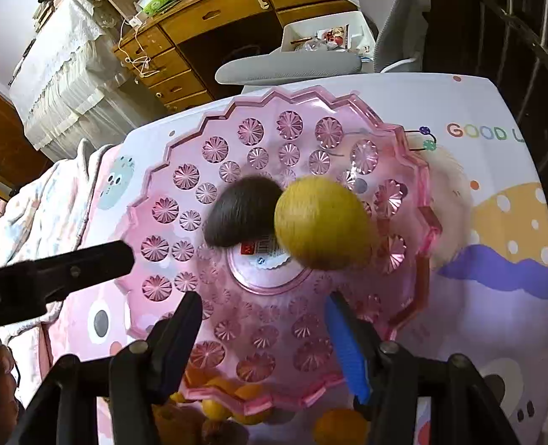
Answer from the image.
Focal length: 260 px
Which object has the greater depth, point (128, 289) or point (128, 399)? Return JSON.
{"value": "point (128, 289)"}

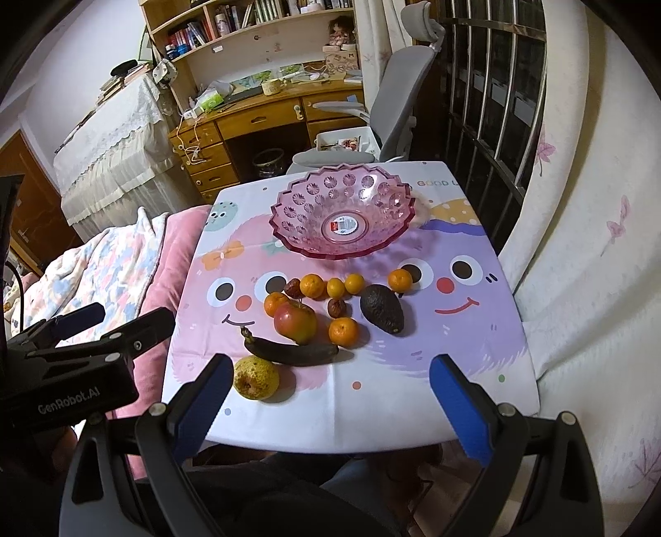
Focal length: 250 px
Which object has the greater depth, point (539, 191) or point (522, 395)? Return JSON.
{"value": "point (522, 395)"}

